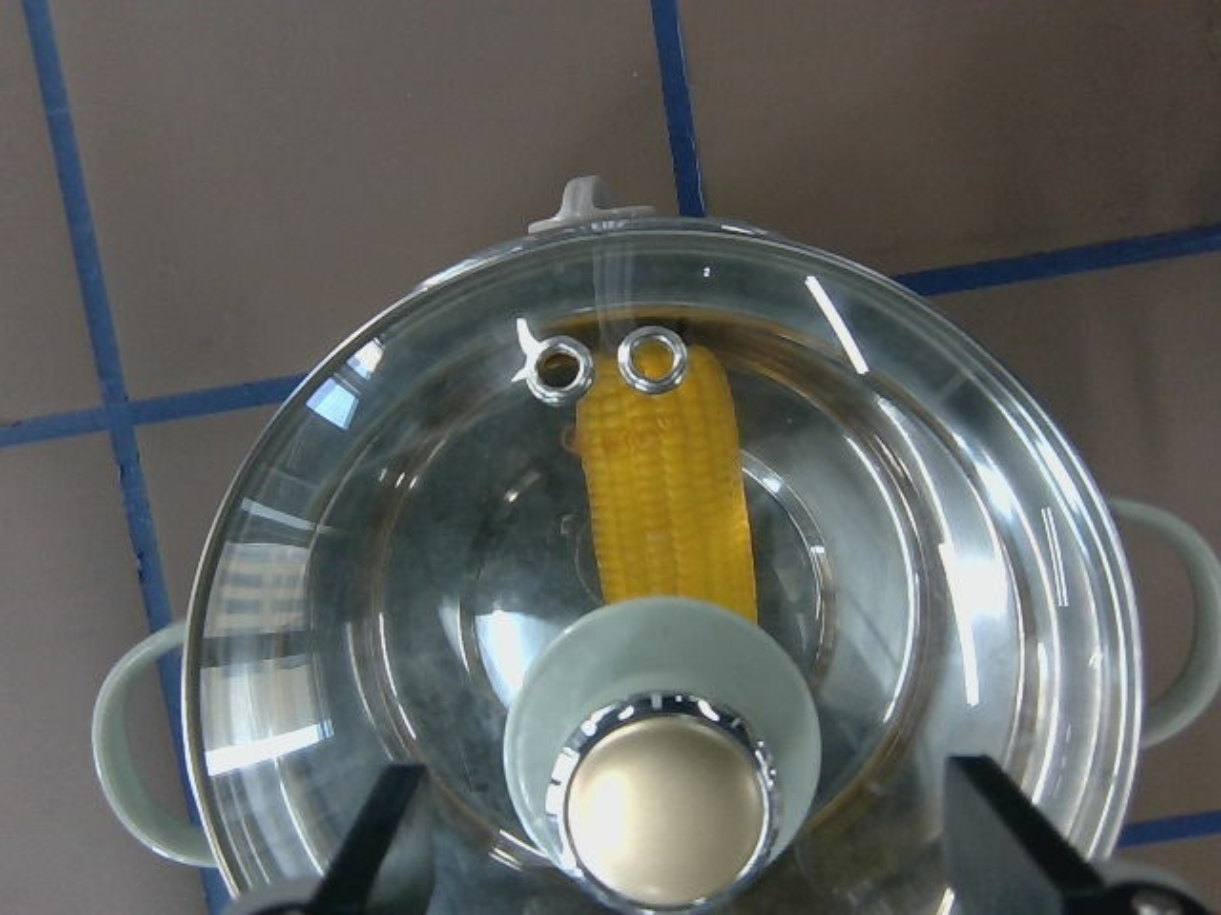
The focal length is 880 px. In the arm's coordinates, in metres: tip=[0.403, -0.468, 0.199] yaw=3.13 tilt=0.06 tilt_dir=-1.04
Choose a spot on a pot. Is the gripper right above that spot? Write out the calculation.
Pot: at (439, 509)
Going straight down, the gripper lands at: (680, 768)
Error right in the image ≈ -0.070 m
Error up in the image ≈ 0.039 m
Image right, in the arm's axes = (cos(yaw), sin(yaw)) = (cos(3.13), sin(3.13)) = (-1.000, 0.012)
Image up, in the arm's axes = (-sin(yaw), cos(yaw)) = (-0.012, -1.000)
Move = error right · image right + error up · image up = -0.070 · (-1.000, 0.012) + 0.039 · (-0.012, -1.000) = (0.070, -0.040) m
Target = tip + move = (0.403, -0.468) + (0.070, -0.040) = (0.473, -0.508) m
Distance to move = √(0.070² + (-0.040)²) = 0.081 m
Lined up (within 0.02 m)? 0.081 ≥ 0.02, so no
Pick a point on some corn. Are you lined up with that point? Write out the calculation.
Corn: at (659, 452)
Going straight down, the gripper lands at: (680, 768)
Error right in the image ≈ -0.003 m
Error up in the image ≈ 0.056 m
Image right, in the arm's axes = (cos(yaw), sin(yaw)) = (cos(3.13), sin(3.13)) = (-1.000, 0.012)
Image up, in the arm's axes = (-sin(yaw), cos(yaw)) = (-0.012, -1.000)
Move = error right · image right + error up · image up = -0.003 · (-1.000, 0.012) + 0.056 · (-0.012, -1.000) = (0.002, -0.056) m
Target = tip + move = (0.403, -0.468) + (0.002, -0.056) = (0.405, -0.524) m
Distance to move = √(0.002² + (-0.056)²) = 0.056 m
Lined up (within 0.02 m)? 0.056 ≥ 0.02, so no
